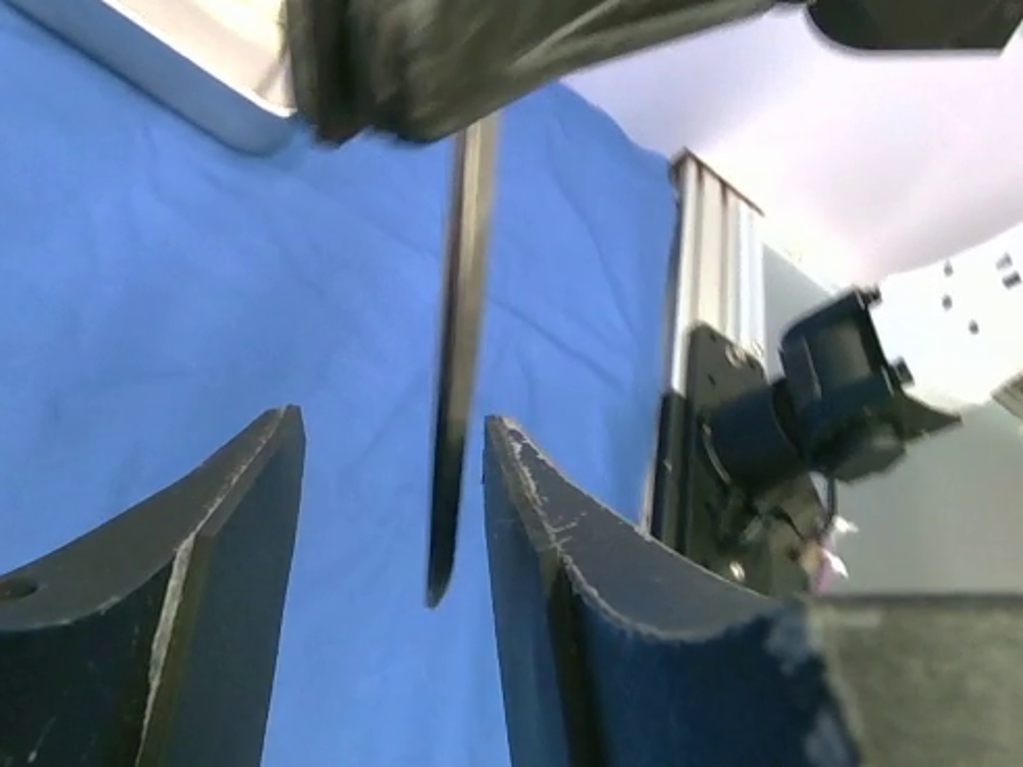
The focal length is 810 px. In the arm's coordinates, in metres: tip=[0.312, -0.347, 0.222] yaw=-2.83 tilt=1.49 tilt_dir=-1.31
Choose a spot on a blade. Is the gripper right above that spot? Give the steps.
Blade: pixel (470, 171)
Spot straight below the gripper: (127, 654)
Error right in the picture ≈ -0.023 m (measured in the arm's xy plane; from this camera angle, the point appears right of the landing spot)
Error up in the picture ≈ 0.001 m
Picture right, in the arm's axes = (cos(yaw), sin(yaw)) = (cos(-2.83), sin(-2.83)) = (-0.952, -0.307)
Picture up, in the arm's axes = (-sin(yaw), cos(yaw)) = (0.307, -0.952)
Move = error right · picture right + error up · picture up = -0.023 · (-0.952, -0.307) + 0.001 · (0.307, -0.952) = (0.022, 0.006) m
Goal = tip + move = (0.312, -0.347) + (0.022, 0.006) = (0.334, -0.341) m
Distance to move = √(0.022² + 0.006²) = 0.023 m
Lined up (within 0.02 m)? 0.023 ≥ 0.02, so no
